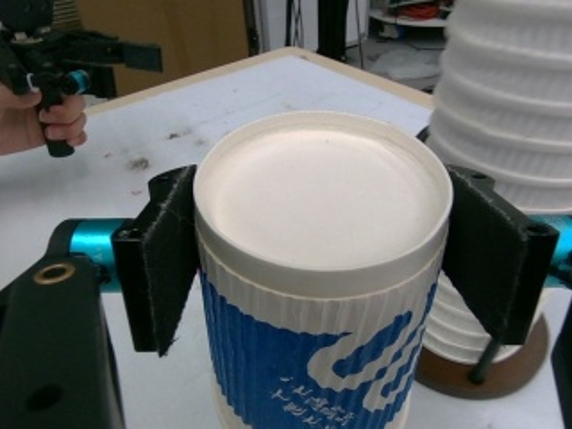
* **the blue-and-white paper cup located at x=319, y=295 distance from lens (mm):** 76
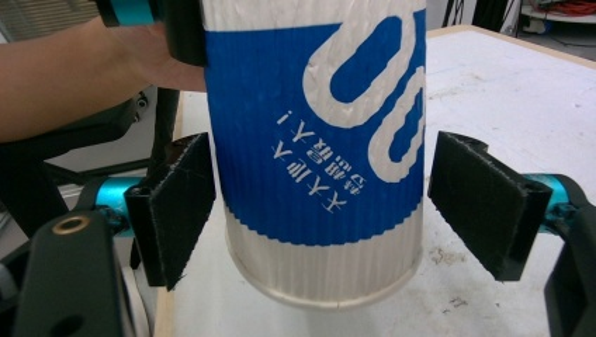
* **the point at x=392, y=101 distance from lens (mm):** 81
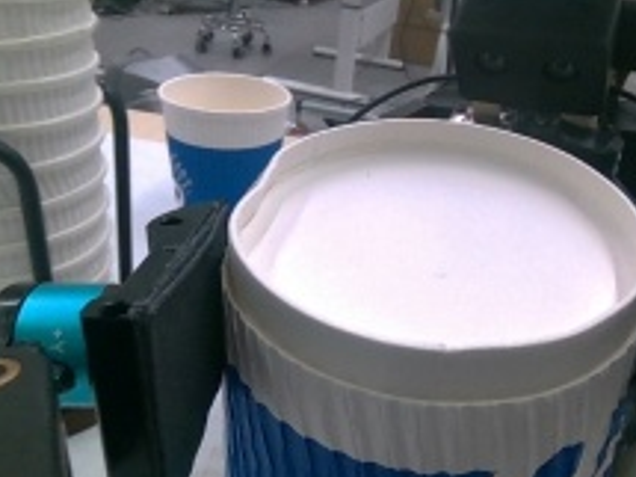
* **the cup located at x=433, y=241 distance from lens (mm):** 95
